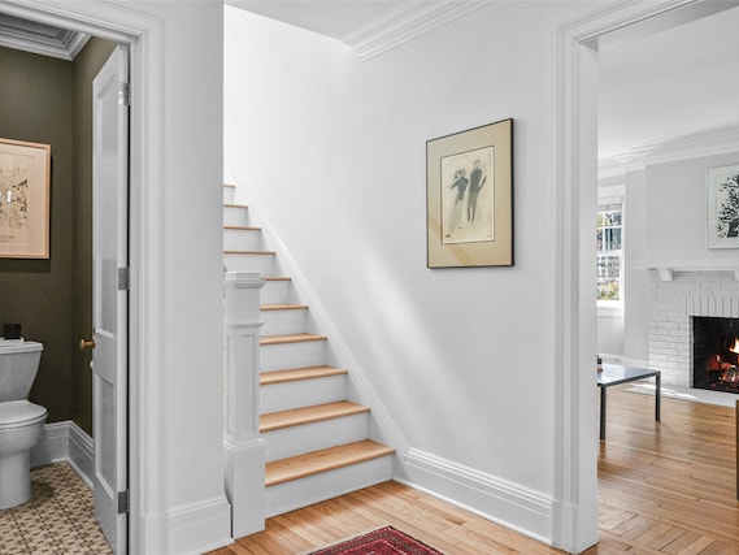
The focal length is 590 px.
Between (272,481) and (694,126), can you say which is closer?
(272,481)

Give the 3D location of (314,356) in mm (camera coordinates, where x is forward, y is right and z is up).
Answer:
(3830, -354, -514)

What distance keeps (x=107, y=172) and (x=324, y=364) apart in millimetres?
1813

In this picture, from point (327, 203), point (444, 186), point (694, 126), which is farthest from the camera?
point (694, 126)

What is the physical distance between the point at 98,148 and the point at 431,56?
1748 millimetres

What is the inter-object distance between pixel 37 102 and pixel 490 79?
2827mm

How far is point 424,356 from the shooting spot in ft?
10.5

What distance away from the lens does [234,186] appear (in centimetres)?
491

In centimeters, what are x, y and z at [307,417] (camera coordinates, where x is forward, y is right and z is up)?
(329, -35, -78)

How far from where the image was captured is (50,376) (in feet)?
12.4

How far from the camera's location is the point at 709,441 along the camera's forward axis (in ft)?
14.1

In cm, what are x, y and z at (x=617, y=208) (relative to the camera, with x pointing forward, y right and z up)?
(739, 312, 86)

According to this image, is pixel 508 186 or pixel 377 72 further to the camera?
pixel 377 72

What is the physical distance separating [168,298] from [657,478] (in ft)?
9.67

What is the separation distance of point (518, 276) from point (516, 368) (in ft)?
1.41

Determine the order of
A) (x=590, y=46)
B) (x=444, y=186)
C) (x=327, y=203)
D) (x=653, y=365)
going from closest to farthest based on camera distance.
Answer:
(x=590, y=46)
(x=444, y=186)
(x=327, y=203)
(x=653, y=365)

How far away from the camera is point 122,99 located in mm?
2443

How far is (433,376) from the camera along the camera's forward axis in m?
3.16

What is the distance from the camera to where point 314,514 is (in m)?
2.89

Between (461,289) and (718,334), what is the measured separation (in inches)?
179

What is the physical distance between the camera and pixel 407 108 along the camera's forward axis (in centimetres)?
328

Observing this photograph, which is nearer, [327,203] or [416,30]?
[416,30]

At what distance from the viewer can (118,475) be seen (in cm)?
243
